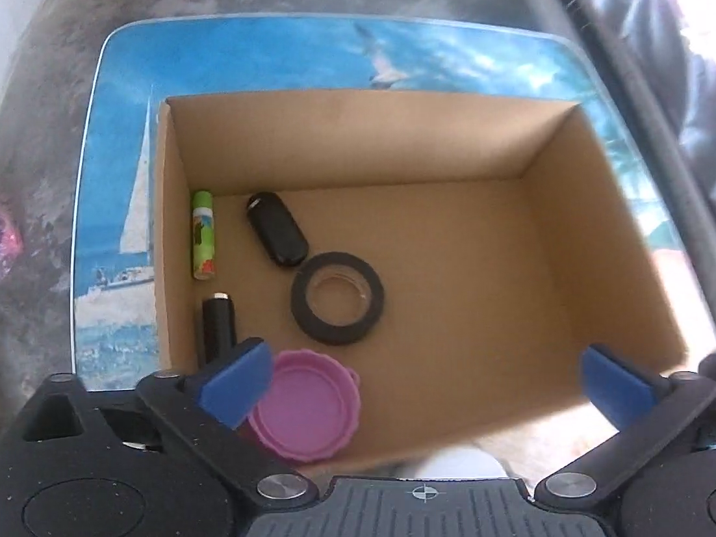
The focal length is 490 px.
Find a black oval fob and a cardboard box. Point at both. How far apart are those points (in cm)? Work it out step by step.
Black oval fob: pixel (286, 246), depth ≈ 33.4 cm
Cardboard box: pixel (488, 214), depth ≈ 42.1 cm
Gap across the image ≈ 15.4 cm
Depth gap = 42.1 - 33.4 = 8.7 cm
Straight-line distance = sqrt(gap across the image^2 + depth gap^2) = sqrt(15.4^2 + 8.7^2) = 17.7 cm
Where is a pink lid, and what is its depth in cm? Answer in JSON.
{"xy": [308, 414], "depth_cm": 29.2}
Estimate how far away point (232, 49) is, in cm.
42.0
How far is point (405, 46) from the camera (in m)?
0.494
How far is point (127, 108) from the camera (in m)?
0.355
